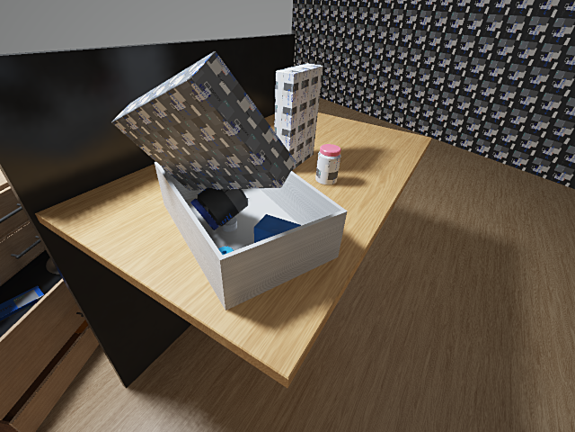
What's the spatial distance between the box at (207, 131) and the jar at (328, 164) (inches)? Return JSON.
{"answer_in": 18.2}
In this picture, how far from the camera is the box at (207, 131) (inches)? Return JSON.
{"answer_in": 17.6}
Where along the depth axis is the spot at (404, 342), counting from the camera (inches)? Return JSON.
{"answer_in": 56.8}
distance from the spot at (355, 337) to the spot at (284, 192) (inches)? Return JSON.
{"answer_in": 40.6}
Looking at this photo, what's the depth of the jar at (328, 164) (inches)? Return JSON.
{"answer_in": 33.1}
